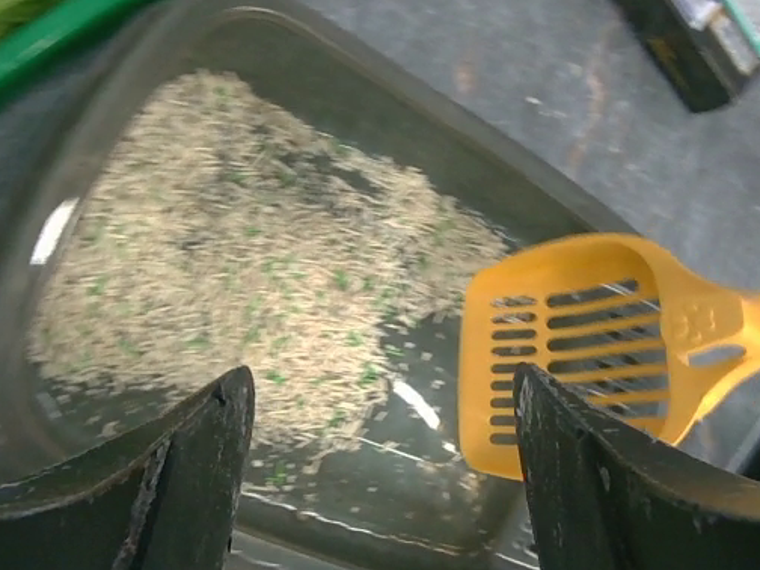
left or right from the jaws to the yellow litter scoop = right
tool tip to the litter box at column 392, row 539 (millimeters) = 247
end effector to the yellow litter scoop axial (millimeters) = 42
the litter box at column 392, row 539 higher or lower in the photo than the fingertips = lower
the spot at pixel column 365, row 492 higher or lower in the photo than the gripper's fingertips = lower
